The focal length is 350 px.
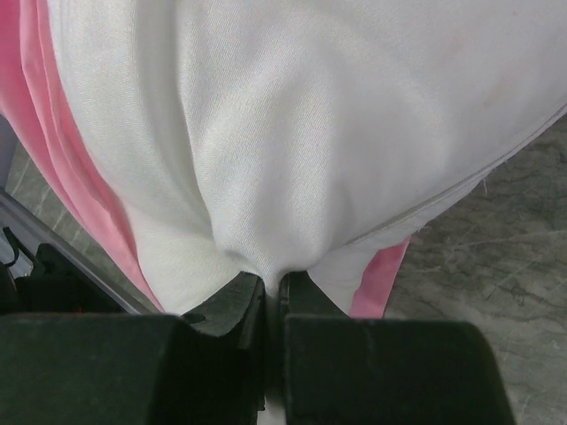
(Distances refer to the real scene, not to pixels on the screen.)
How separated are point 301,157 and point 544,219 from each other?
21.9cm

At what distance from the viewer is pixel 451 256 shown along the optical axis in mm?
266

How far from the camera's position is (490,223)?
255 millimetres

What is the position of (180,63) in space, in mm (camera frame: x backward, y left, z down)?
(-104, 33, -44)

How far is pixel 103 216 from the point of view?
0.564 ft

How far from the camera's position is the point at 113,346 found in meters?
0.032

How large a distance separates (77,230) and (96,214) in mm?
381

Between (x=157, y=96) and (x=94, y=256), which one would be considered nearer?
(x=157, y=96)

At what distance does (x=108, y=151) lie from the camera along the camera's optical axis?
0.407 feet

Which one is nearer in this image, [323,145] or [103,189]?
[323,145]

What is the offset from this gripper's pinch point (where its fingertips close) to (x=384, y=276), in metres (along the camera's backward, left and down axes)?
(-0.128, -0.080, 0.034)

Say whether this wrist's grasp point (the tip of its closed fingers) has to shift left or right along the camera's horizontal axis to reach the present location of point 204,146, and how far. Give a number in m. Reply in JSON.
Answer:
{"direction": "left", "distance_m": 0.022}

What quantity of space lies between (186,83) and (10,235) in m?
0.646

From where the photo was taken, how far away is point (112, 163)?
12.7cm

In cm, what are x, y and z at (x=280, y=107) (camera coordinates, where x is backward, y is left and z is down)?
(-10.4, 0.3, -3.1)

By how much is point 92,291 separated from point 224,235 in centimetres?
43.7

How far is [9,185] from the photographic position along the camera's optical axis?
59.6cm

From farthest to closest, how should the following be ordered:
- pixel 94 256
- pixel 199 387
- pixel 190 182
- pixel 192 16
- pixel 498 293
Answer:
1. pixel 94 256
2. pixel 498 293
3. pixel 190 182
4. pixel 192 16
5. pixel 199 387

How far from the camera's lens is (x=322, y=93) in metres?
0.108

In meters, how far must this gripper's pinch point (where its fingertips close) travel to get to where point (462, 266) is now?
0.178

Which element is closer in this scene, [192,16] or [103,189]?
[192,16]

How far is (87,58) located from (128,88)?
0.77 inches

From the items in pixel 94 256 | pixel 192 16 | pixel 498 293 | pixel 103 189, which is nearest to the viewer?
pixel 192 16

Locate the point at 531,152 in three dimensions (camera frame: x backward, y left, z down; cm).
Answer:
(-24.6, -17.1, -4.1)

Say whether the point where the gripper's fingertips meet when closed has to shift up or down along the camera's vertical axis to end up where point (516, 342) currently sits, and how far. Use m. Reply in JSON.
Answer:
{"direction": "down", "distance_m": 0.075}

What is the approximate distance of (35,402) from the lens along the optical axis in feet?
0.096

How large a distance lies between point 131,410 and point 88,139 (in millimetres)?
123
